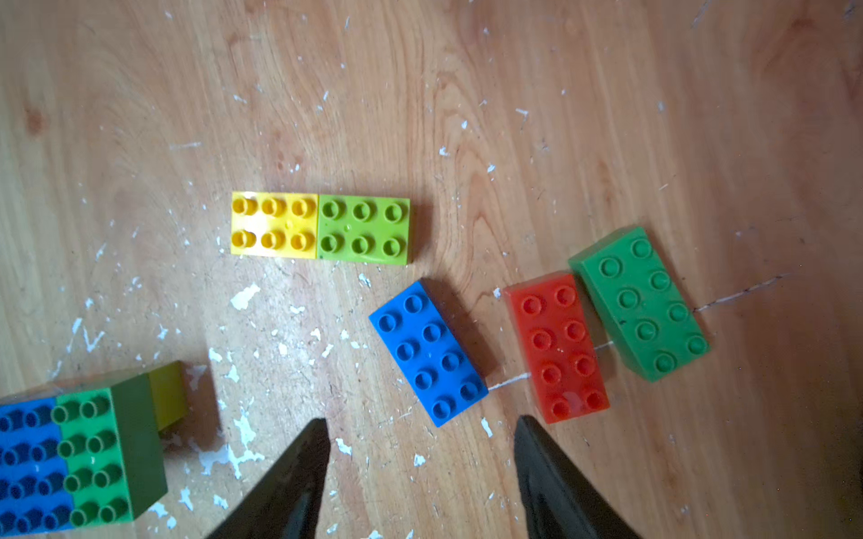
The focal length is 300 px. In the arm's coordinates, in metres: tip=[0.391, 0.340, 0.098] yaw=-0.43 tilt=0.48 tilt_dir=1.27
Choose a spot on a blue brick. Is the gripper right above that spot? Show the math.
Blue brick: pixel (429, 352)
Where the gripper would land: (433, 371)
Error right in the image ≈ -0.002 m
Error up in the image ≈ 0.009 m
Image right, in the arm's axes = (cos(yaw), sin(yaw)) = (cos(-0.43), sin(-0.43)) = (0.909, -0.417)
Image up, in the arm's axes = (-sin(yaw), cos(yaw)) = (0.417, 0.909)
Move = error right · image right + error up · image up = -0.002 · (0.909, -0.417) + 0.009 · (0.417, 0.909) = (0.002, 0.009) m
Goal = tip + move = (0.391, 0.340) + (0.002, 0.009) = (0.393, 0.349) m
Length of the move = √(0.002² + 0.009²) = 0.009 m
Lined up (within 0.02 m)? 0.009 < 0.02, so yes
